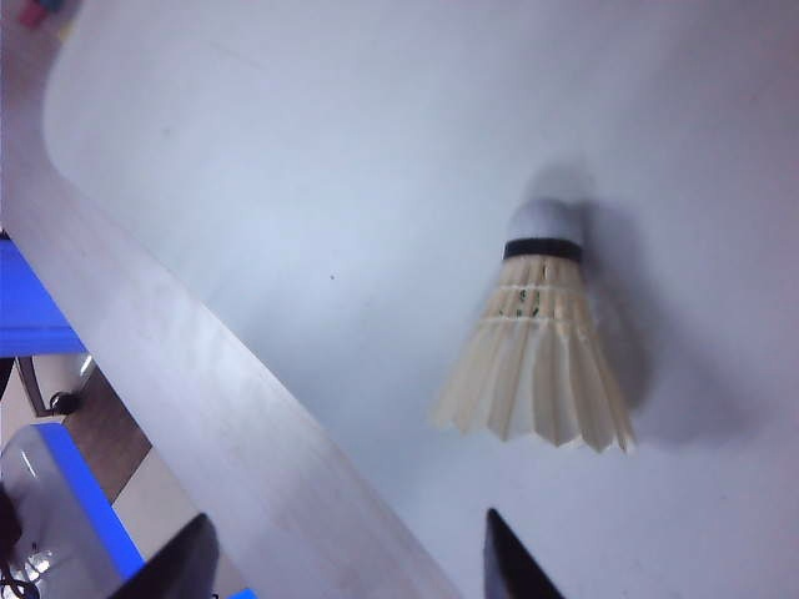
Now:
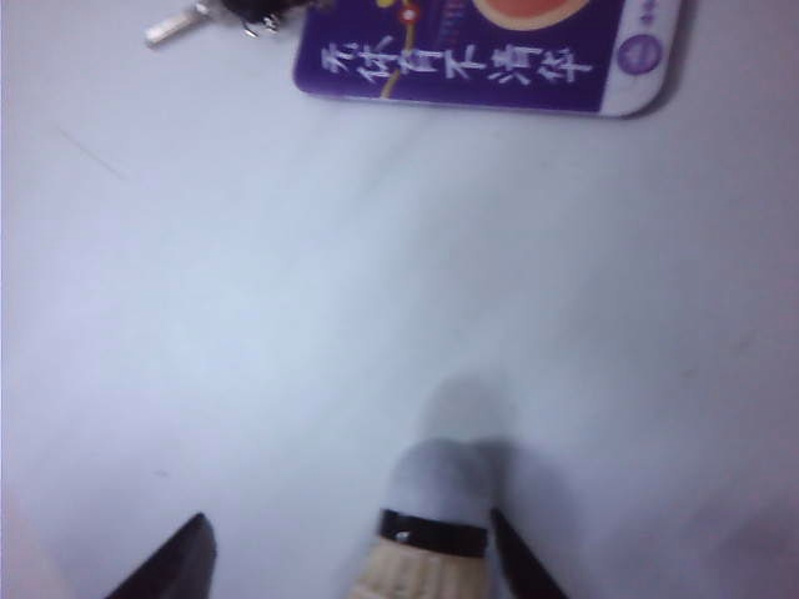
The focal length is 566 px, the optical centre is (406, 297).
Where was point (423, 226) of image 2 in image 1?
[513, 58]
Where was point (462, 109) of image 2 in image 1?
out of view
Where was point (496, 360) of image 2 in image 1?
[577, 145]
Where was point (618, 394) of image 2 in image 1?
[669, 150]
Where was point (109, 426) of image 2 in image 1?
[284, 253]
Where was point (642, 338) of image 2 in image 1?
[684, 107]
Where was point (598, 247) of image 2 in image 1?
[649, 48]
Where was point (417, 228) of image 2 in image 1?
[509, 61]
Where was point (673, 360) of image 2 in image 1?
[708, 117]
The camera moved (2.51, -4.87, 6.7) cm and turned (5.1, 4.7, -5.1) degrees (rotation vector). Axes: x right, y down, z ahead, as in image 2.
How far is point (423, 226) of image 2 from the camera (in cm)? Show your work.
In image 1: (513, 58)
Lens distortion: small
Corrected for the turn = (513, 58) rotated by (-5.1, -4.7, 5.1) degrees = (481, 126)
Shift in y = 126 - 226 = -100 px
Pixels from centre = 126 - 297 = -171 px
Depth = (focal length * move down - pixels from centre * move ahead) / shift = (566 * (-4.87) - (-171) * 6.7) / (-100) = (-2756.42 - (-1145.7)) / (-100) = -1610.72 / (-100) = 16.1 cm
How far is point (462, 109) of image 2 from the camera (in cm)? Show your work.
In image 1: out of view, so can't triangulate
Depth: about 16.5 cm
